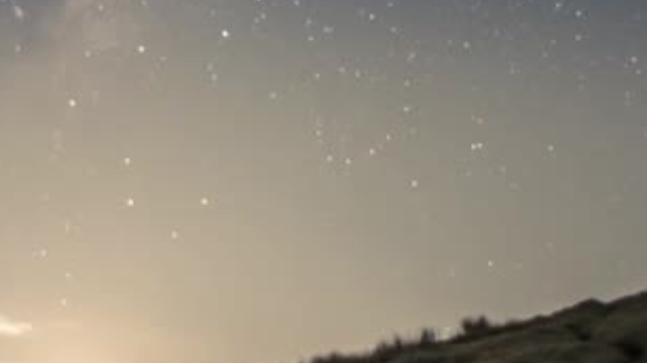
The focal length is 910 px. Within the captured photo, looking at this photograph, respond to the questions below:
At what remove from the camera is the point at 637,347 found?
9.17m

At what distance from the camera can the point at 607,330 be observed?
10.5m

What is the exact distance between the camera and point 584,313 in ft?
41.5

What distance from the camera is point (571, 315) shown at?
503 inches

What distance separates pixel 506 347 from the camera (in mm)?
11326

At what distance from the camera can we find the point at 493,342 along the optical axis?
11993 mm

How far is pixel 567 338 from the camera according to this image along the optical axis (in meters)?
10.7

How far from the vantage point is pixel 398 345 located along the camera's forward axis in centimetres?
1427

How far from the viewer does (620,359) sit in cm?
872
